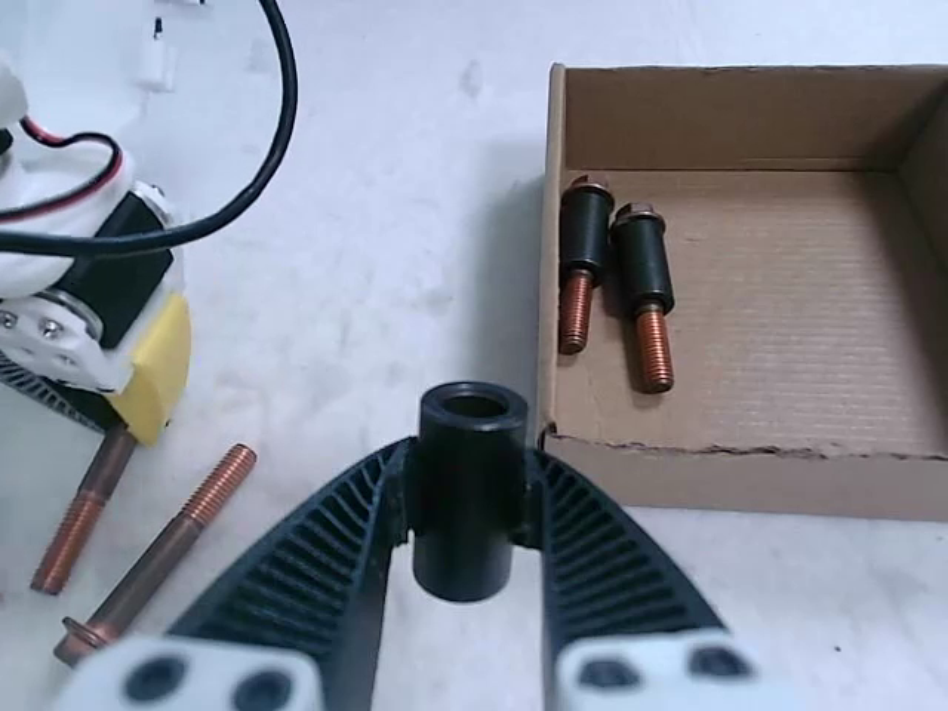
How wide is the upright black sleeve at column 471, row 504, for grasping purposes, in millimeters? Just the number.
22
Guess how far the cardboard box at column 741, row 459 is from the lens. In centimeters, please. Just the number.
17.3
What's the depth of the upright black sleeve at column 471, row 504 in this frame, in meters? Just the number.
0.120
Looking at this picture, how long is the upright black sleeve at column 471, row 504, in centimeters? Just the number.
4.2
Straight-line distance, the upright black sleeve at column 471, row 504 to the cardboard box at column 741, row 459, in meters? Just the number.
0.087
